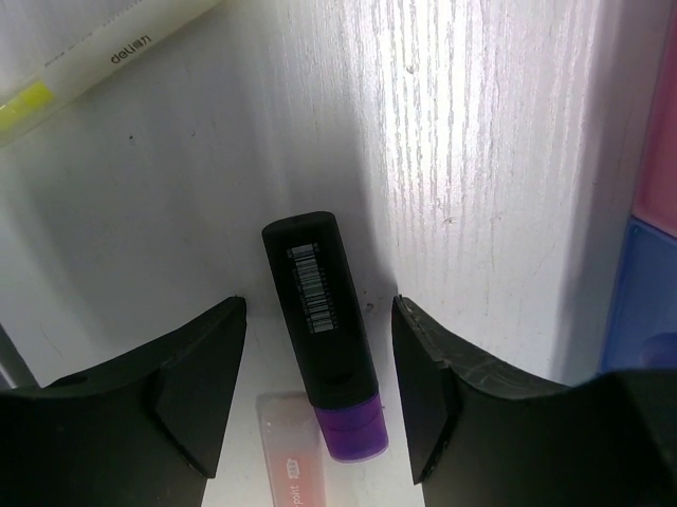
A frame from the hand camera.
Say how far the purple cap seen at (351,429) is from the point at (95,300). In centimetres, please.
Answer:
Straight line: 10.4 centimetres.
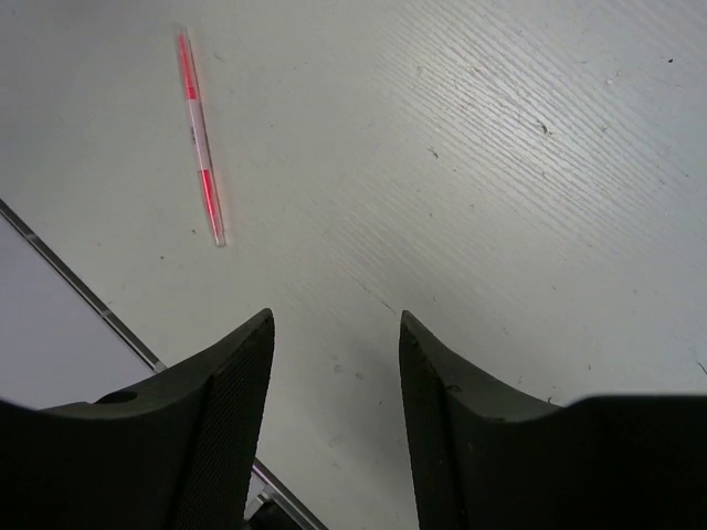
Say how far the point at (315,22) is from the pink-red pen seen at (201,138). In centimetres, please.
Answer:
Straight line: 10.7 centimetres.
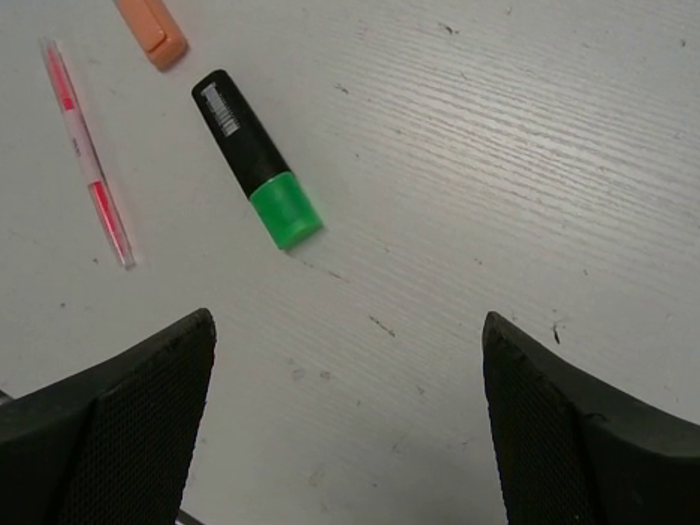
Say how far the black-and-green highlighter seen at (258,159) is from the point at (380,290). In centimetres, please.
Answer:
Straight line: 9.3 centimetres.
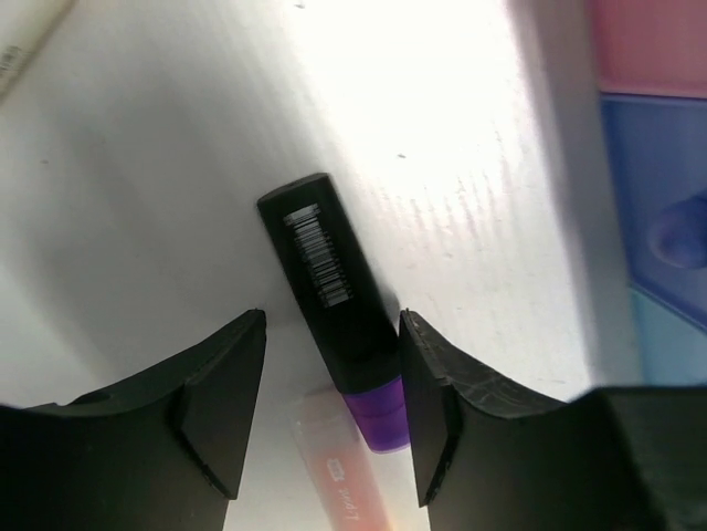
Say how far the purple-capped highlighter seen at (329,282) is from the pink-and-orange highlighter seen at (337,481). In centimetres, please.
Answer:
Straight line: 10.2 centimetres.
